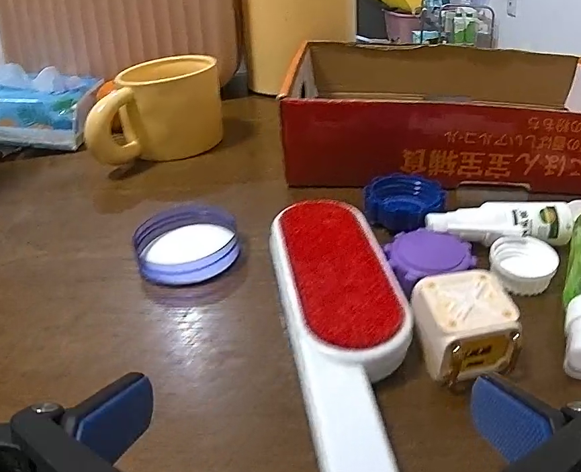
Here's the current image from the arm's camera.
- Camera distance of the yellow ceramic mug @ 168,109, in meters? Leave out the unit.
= 0.419
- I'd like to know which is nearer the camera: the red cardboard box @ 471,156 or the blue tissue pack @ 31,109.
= red cardboard box
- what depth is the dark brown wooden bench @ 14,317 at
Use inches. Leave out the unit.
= 10.8
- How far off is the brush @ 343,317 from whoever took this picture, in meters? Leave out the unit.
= 0.220
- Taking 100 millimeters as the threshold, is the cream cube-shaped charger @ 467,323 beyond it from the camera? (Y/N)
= Y
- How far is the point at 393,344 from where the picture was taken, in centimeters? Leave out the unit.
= 21.0
